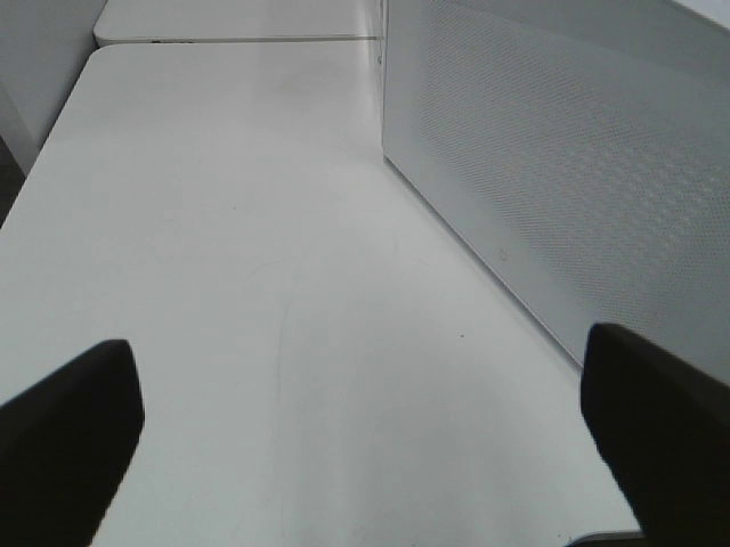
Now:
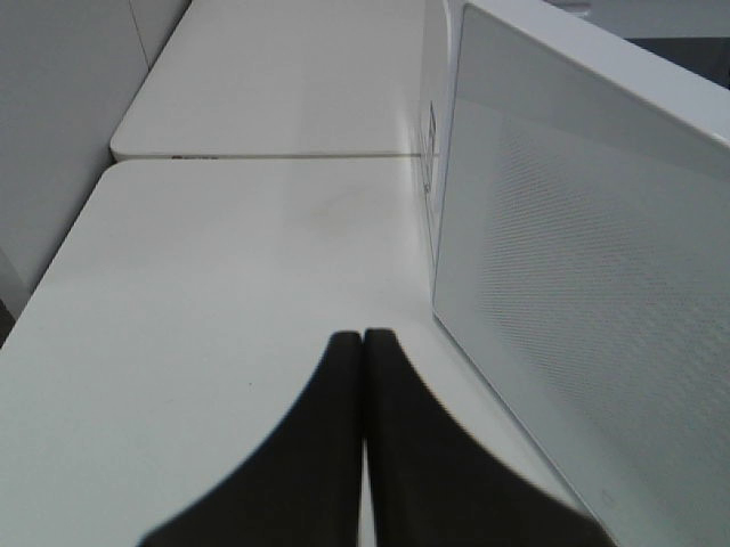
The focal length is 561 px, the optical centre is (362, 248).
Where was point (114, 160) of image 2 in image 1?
[98, 45]
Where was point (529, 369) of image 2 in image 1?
[451, 175]
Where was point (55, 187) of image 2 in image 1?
[51, 61]
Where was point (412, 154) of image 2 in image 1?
[369, 37]
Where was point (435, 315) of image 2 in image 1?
[385, 156]
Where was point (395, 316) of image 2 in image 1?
[351, 160]
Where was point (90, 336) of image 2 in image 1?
[97, 179]
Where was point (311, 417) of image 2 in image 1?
on the gripper
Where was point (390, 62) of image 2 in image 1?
out of view
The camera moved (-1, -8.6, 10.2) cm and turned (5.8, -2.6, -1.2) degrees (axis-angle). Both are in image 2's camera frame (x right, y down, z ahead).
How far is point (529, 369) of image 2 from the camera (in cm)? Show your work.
Match in image 1: (451, 175)
Lens distortion: small
Without the rotation = (451, 175) rotated by (-5.8, 2.6, 1.2) degrees = (477, 234)
Parallax in y = 234 - 369 = -135 px
Pixels from centre = 234 - 248 = -14 px
Depth = (focal length * move down - pixels from centre * move ahead) / parallax = (561 * (-8.6) - (-14) * 10.2) / (-135) = (-4824.6 - (-142.8)) / (-135) = -4681.8 / (-135) = 34.7 cm
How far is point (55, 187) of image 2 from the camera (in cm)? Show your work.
Match in image 1: (51, 61)
Lens distortion: small
Without the rotation = (51, 61) rotated by (-5.8, 2.6, 1.2) degrees = (95, 120)
Parallax in y = 120 - 187 = -67 px
Pixels from centre = 120 - 248 = -128 px
Depth = (focal length * move down - pixels from centre * move ahead) / parallax = (561 * (-8.6) - (-128) * 10.2) / (-67) = (-4824.6 - (-1305.6)) / (-67) = -3519 / (-67) = 52.5 cm
